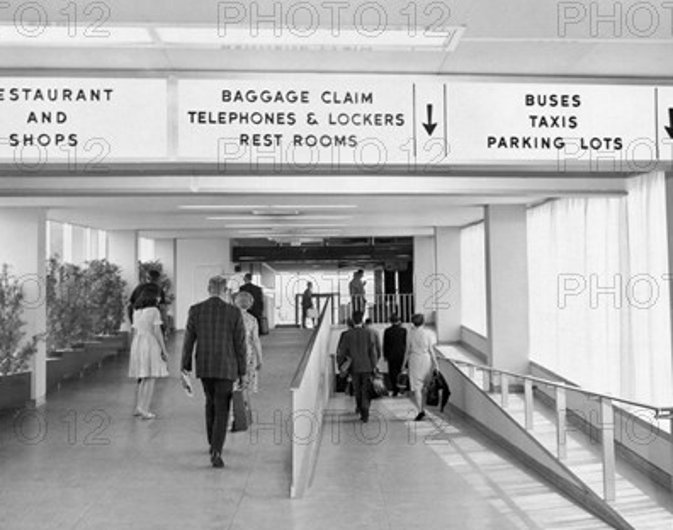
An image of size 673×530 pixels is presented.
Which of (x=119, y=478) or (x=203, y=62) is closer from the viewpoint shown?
(x=203, y=62)

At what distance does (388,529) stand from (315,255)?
20.9 meters

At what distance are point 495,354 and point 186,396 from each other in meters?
4.83

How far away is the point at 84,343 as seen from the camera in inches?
563

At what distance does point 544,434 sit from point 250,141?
15.9 ft

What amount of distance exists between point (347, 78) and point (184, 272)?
18269mm

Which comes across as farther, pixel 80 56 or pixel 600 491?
pixel 600 491

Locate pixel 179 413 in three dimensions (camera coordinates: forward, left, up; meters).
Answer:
(9.95, 1.90, -1.81)

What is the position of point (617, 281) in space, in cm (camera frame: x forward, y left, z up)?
(954, -338, -19)

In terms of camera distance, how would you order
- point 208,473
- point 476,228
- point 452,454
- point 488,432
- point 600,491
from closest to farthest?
point 600,491
point 208,473
point 452,454
point 488,432
point 476,228

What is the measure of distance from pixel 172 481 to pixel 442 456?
2.91 meters

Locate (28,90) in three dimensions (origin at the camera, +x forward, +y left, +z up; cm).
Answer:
(372, 138, 78)

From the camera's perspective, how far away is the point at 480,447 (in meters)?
9.08

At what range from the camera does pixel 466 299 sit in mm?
19039

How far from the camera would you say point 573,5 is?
3231mm

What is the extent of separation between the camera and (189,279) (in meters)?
21.6

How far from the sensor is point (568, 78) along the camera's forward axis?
395cm

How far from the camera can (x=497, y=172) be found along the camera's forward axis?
383cm

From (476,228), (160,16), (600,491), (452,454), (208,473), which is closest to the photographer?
(160,16)

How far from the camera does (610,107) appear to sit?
3835 millimetres

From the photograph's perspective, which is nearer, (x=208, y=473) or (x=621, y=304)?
(x=208, y=473)

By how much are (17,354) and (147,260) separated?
460 inches

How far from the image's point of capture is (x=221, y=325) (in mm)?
6902
